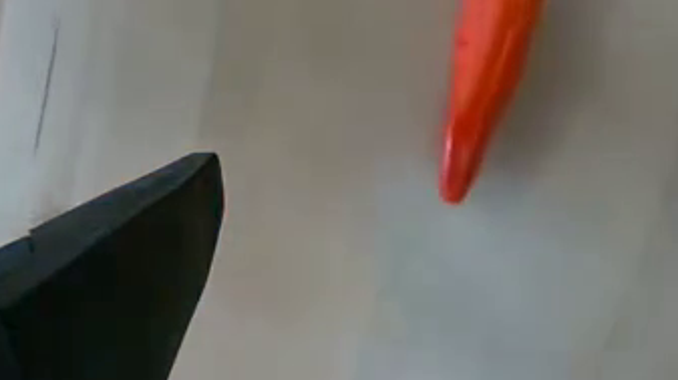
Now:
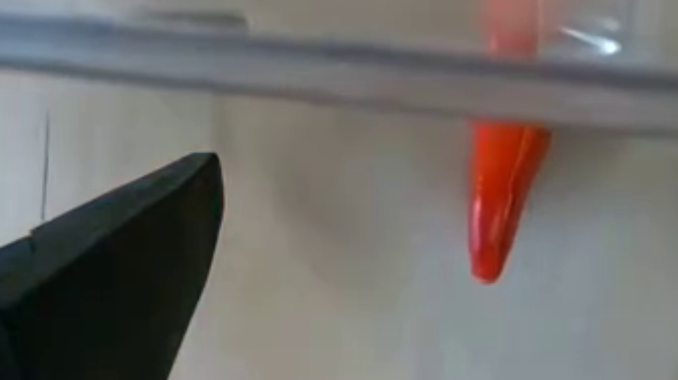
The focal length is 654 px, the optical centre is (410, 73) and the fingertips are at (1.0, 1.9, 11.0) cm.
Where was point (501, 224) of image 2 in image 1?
[468, 156]
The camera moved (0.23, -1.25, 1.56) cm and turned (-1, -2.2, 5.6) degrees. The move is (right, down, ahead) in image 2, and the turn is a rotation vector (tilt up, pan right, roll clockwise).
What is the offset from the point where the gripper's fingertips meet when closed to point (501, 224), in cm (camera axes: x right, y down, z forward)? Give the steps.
Match in image 1: (468, 156)
Lens distortion: small
Without the rotation = (468, 156) rotated by (1, 2.2, -5.6) degrees = (501, 137)
Shift in y = 137 − 224 = -87 px
Pixels from centre = 137 − 73 = 64 px
Depth = (focal length × move down − pixels from centre × move ahead) ÷ shift = (654 × (-1.25) − 64 × 1.56) ÷ (-87) = (-817.5 − 99.84) ÷ (-87) = -917.34 ÷ (-87) = 10.5 cm
Right of the camera = (x − centre x) × depth ÷ focal length = (501 − 410) × 10.5 ÷ 654 = 1.5 cm
Down from the camera = (y − centre y) × depth ÷ focal length = (224 − 73) × 10.5 ÷ 654 = 2.4 cm
Offset = (right, down, depth) − fingertips = (1.5, 2.4, 10.5) − (1.0, 1.9, 11.0) = (0.5, 0.5, -0.5) cm
Between the fingers? yes
